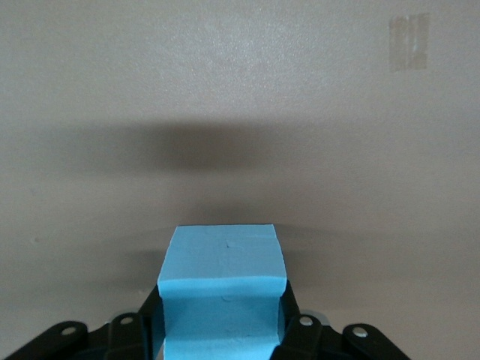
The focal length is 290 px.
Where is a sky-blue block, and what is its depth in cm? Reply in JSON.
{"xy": [222, 277], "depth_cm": 13.2}
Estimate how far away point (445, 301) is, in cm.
20.1
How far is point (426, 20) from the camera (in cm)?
15.1
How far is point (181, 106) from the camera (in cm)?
15.6
